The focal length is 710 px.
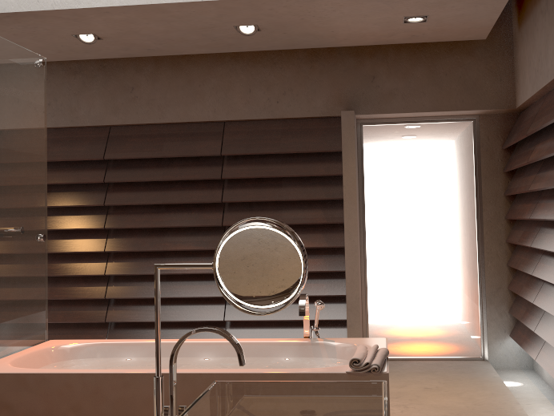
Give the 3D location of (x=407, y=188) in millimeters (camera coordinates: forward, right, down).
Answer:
(5868, 1083, -160)

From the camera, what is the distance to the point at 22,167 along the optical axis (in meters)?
4.06

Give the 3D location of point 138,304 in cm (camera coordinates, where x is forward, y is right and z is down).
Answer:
(589, -113, 78)

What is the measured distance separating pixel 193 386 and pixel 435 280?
3.06 metres

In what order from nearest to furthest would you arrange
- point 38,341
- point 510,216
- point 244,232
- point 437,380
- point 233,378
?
1. point 244,232
2. point 233,378
3. point 38,341
4. point 437,380
5. point 510,216

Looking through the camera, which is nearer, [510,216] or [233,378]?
[233,378]

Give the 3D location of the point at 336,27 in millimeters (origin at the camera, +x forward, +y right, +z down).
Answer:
(4872, 414, -1251)

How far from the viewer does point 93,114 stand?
598 cm

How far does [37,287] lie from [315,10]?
238cm

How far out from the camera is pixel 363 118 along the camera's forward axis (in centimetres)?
584

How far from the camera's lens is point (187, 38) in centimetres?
512

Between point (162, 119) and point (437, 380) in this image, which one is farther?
point (162, 119)

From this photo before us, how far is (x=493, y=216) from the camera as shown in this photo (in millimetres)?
5730

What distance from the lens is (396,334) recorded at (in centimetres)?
587

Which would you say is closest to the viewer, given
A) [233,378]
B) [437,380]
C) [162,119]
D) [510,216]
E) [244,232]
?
[244,232]

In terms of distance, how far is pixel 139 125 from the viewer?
600 centimetres

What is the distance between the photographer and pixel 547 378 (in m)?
5.16

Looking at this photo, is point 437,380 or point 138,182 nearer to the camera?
point 437,380

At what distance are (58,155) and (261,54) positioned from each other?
6.17 ft

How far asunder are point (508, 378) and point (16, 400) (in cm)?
361

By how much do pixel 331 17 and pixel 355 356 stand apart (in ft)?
7.77

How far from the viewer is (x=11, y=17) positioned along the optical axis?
14.8 feet

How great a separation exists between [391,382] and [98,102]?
10.7 feet
